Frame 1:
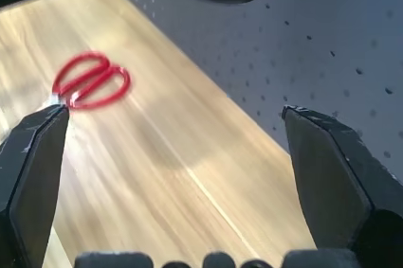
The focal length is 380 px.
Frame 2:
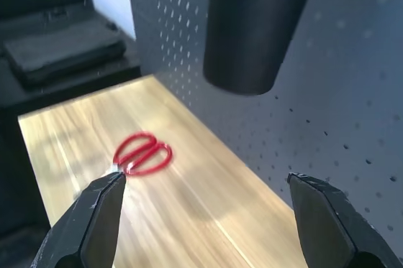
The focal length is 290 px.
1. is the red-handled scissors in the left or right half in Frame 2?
left
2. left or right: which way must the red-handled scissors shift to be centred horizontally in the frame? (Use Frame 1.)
right
